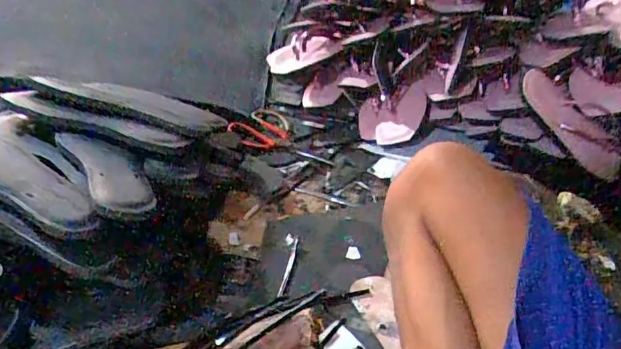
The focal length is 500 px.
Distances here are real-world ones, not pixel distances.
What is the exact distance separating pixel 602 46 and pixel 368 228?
0.461 m

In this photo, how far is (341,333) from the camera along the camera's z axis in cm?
60.3

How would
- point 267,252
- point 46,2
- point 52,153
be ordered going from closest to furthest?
1. point 52,153
2. point 267,252
3. point 46,2

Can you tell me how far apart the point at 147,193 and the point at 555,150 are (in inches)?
25.62

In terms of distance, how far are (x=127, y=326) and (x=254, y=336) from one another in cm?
13.9

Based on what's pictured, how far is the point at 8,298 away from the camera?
1.690ft

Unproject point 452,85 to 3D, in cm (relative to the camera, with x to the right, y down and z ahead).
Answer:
(25.8, -16.1, 90.8)

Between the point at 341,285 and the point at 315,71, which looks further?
the point at 315,71

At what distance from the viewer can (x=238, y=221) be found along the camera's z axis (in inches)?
29.48

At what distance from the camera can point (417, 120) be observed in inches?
38.49

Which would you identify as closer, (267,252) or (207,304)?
(207,304)

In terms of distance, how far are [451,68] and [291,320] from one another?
1.960 feet

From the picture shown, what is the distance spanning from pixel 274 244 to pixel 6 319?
1.139 feet

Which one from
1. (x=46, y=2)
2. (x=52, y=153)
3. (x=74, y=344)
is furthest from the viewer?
(x=46, y=2)

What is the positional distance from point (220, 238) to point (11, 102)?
333mm

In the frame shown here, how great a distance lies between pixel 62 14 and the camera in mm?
1443

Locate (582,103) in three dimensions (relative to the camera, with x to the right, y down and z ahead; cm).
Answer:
(43.1, -11.2, 78.8)

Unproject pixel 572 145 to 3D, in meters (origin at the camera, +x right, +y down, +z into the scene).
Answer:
(0.436, -0.047, 0.826)

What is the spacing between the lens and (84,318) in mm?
533

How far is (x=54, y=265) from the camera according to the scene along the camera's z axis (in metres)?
0.531

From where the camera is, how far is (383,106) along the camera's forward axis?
0.965 metres

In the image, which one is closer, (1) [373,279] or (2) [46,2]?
(1) [373,279]

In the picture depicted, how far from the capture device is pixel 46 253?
53.1 cm
